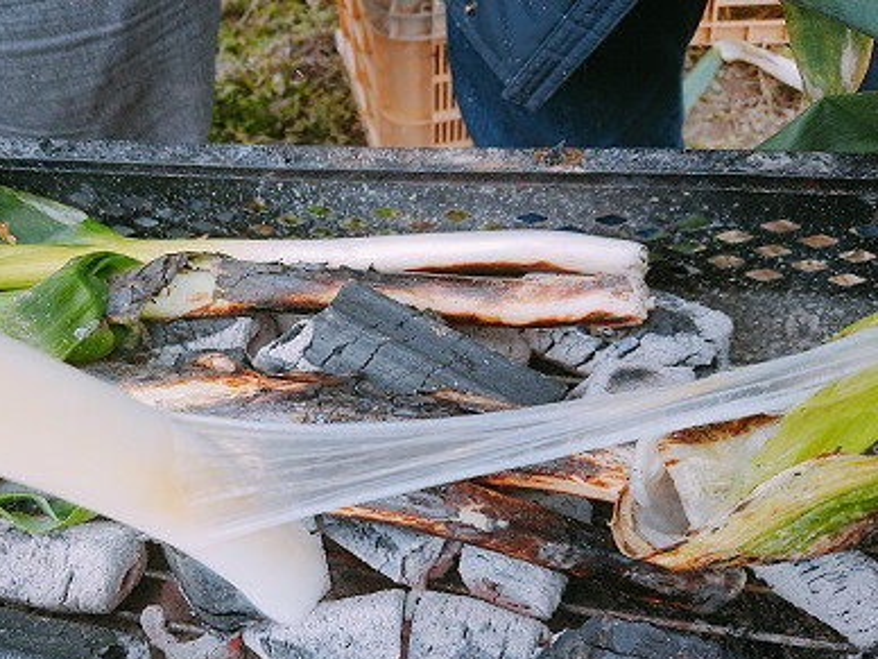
Give me the depth of the green leek leaf at pixel <69, 309>. Answer in a sentence.
The depth is 93.4 cm.
